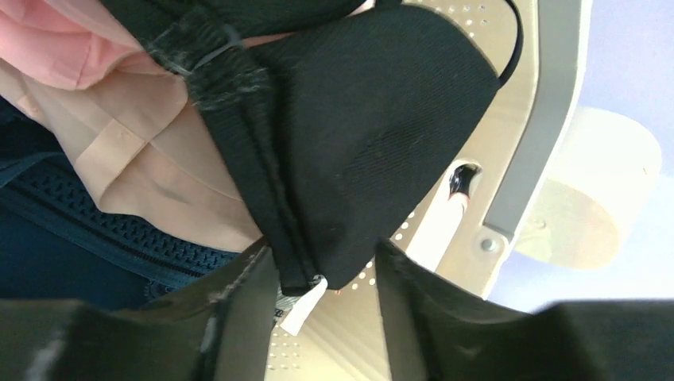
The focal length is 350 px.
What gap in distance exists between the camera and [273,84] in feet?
0.335

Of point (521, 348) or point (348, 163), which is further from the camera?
point (348, 163)

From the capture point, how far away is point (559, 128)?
238mm

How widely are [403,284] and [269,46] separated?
3.25 inches

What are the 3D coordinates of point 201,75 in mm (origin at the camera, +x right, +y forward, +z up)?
(-35, 94, 33)

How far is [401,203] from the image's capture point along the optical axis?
156 millimetres

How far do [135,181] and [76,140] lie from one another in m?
0.027

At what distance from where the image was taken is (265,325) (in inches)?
4.99

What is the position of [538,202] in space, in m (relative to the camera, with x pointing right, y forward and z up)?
(0.324, 0.532, -0.013)

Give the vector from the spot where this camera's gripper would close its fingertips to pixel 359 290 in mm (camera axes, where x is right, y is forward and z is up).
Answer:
(24, 111, -54)

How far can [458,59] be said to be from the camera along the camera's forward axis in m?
0.143

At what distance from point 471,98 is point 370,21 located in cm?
7.0

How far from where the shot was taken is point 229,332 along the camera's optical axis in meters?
0.091

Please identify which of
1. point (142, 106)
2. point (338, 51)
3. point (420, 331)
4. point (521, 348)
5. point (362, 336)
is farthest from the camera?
point (362, 336)

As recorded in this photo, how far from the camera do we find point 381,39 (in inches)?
4.67

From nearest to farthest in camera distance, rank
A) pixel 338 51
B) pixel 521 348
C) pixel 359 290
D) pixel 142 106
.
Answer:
pixel 521 348, pixel 338 51, pixel 142 106, pixel 359 290

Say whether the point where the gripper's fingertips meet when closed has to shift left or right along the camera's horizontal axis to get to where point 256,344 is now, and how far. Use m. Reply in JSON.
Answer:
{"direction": "left", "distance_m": 0.024}

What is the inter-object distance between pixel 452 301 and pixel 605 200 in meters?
0.524

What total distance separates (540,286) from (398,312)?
929 millimetres

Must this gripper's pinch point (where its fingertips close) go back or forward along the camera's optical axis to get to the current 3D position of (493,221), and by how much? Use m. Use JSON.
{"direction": "forward", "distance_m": 0.096}

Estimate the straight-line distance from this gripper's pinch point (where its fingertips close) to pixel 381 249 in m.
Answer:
0.025

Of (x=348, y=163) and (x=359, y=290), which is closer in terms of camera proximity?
(x=348, y=163)

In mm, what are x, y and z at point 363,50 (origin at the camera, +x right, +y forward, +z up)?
(11, 116, 48)

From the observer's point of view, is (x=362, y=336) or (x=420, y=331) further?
(x=362, y=336)

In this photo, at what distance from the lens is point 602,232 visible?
0.494m

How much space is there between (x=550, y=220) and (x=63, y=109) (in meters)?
0.616

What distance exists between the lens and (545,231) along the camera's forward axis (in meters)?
0.567
